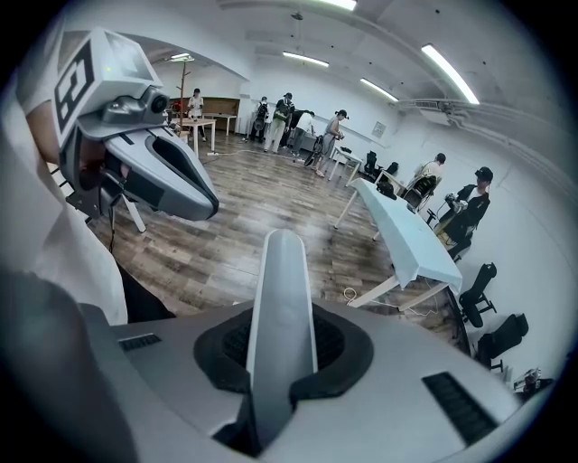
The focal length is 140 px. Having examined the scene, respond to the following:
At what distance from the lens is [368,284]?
51.45 inches

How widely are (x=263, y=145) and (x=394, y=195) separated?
167.79 inches

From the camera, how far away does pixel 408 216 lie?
104.0 centimetres

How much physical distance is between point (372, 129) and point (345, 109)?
1234 mm

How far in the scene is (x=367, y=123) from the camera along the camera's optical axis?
3.741m

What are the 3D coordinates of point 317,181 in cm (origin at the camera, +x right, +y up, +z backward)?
(68.2, 109.4, -294.3)

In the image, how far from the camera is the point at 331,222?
192.6cm

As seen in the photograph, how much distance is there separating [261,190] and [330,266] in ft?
4.830

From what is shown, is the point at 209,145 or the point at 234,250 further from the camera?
the point at 209,145

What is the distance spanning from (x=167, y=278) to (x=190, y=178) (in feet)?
3.869

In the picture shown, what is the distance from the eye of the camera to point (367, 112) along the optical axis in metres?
3.487

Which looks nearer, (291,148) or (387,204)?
(387,204)

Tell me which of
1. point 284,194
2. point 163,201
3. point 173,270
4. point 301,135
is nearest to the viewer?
point 163,201

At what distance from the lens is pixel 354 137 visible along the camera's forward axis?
13.713ft

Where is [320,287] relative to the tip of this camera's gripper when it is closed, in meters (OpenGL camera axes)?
(0.305, -0.465, -1.059)

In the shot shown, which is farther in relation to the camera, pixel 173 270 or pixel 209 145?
pixel 209 145

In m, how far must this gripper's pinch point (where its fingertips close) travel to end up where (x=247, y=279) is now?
1.048

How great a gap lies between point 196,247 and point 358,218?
240.9 centimetres

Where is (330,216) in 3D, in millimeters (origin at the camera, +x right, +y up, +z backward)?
(655, 203, -2028)

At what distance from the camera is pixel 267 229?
1.503 m

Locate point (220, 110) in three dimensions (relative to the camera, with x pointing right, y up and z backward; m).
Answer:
(-2.518, 4.523, -3.903)

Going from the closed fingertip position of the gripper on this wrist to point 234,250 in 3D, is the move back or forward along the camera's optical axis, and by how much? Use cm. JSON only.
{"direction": "forward", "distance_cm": 108.9}

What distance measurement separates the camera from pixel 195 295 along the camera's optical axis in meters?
0.832

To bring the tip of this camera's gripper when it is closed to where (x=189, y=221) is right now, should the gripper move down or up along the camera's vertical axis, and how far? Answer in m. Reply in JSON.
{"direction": "up", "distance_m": 0.146}

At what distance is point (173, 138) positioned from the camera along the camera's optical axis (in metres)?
0.103

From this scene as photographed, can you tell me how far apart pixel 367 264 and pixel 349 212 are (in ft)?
3.522

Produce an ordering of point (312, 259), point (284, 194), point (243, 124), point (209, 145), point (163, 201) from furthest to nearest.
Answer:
point (243, 124) → point (209, 145) → point (284, 194) → point (312, 259) → point (163, 201)
